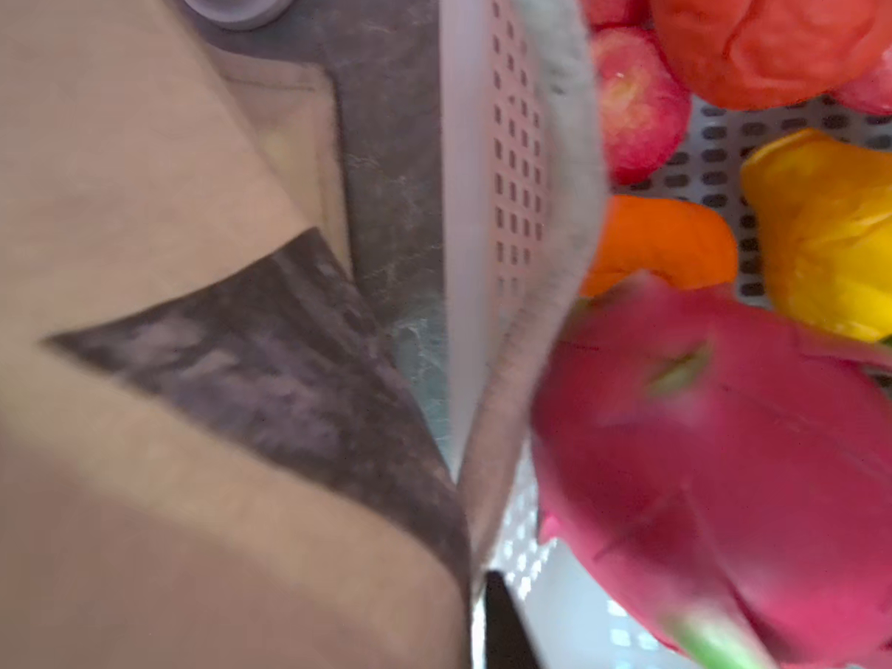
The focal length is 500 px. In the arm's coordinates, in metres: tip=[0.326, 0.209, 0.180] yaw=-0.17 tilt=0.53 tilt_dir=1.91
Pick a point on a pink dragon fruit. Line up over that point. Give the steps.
Pink dragon fruit: at (744, 490)
Spot straight below the gripper: (530, 422)
Gap right in the picture: about 0.059 m
Gap up in the picture: about 0.017 m (measured parallel to the ground, though from here the point appears below the landing spot)
Picture right, in the arm's axes = (cos(yaw), sin(yaw)) = (cos(-0.17), sin(-0.17)) = (0.986, -0.169)
Picture up, in the arm's axes = (-sin(yaw), cos(yaw)) = (0.169, 0.986)
Move = gap right * picture right + gap up * picture up = 0.059 * (0.986, -0.169) + 0.017 * (0.169, 0.986) = (0.061, 0.007) m
Goal = tip + move = (0.326, 0.209) + (0.061, 0.007) = (0.387, 0.216) m
Distance to move = sqrt(0.061^2 + 0.007^2) = 0.061 m
Lined up before the move (within 0.02 m)? 0.061 >= 0.02, so no
